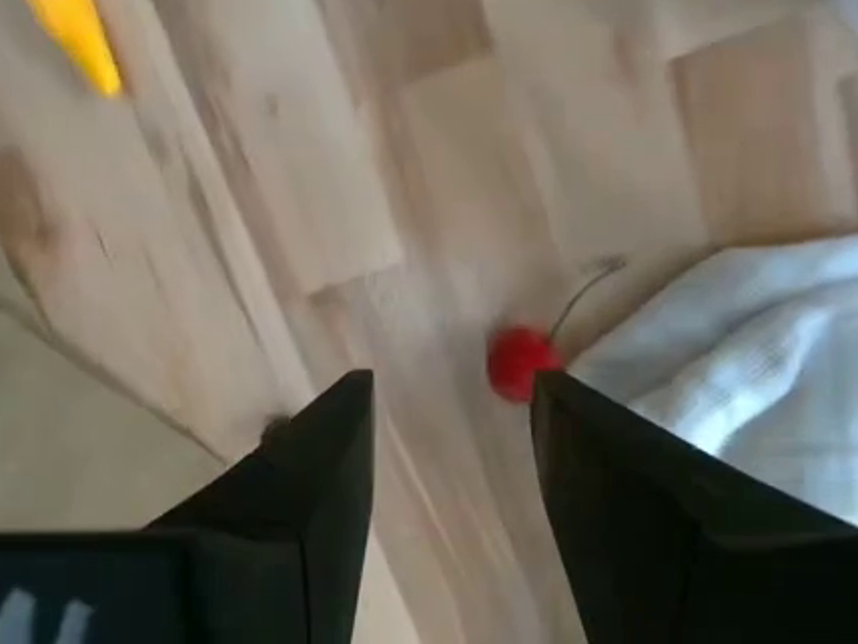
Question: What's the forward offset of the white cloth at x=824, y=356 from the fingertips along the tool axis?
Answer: 6.1cm.

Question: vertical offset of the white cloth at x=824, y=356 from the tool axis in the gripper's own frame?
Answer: 2.4cm down.

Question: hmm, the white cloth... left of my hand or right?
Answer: Right.

